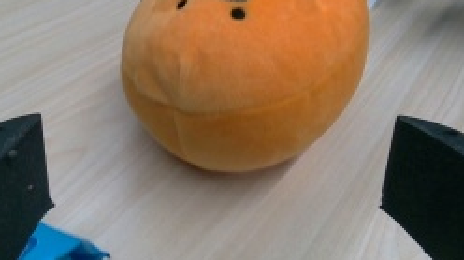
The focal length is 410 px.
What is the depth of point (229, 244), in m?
0.198
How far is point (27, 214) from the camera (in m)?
0.085
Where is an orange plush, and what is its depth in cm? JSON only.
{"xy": [244, 47], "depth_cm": 16.2}
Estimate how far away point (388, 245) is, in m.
0.200
